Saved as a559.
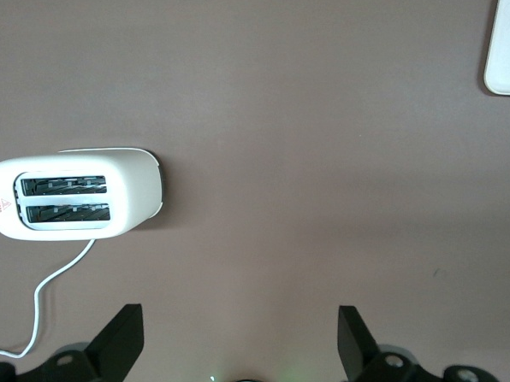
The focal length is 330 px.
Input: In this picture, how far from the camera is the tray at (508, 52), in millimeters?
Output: 567 mm
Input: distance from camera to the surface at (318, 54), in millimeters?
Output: 588 mm
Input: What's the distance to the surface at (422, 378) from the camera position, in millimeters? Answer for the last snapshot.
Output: 100 mm
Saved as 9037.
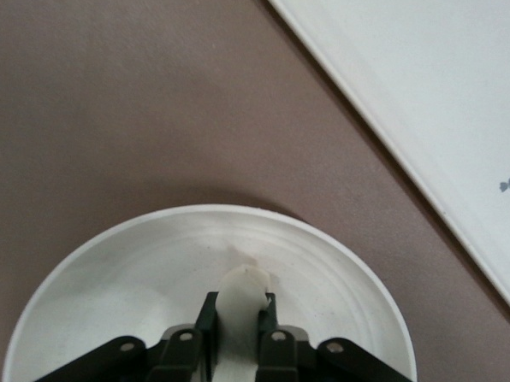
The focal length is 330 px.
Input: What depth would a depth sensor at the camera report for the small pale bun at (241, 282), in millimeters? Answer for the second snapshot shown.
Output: 137 mm
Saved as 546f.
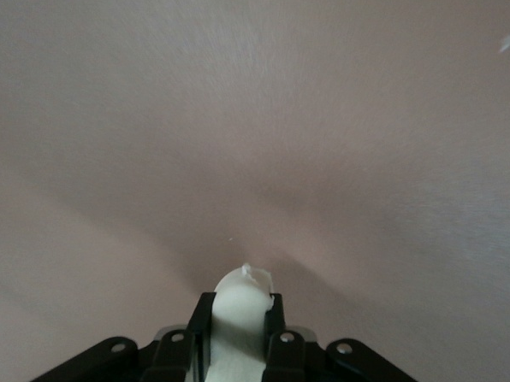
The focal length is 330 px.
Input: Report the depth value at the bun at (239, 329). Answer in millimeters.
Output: 134 mm
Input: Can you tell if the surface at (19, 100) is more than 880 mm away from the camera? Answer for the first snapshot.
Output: nope
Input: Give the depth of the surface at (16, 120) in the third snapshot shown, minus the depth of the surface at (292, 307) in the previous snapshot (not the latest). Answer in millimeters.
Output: 29 mm
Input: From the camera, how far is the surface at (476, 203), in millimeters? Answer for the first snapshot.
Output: 617 mm
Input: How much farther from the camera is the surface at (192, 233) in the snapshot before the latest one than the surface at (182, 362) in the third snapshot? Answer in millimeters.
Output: 61 mm
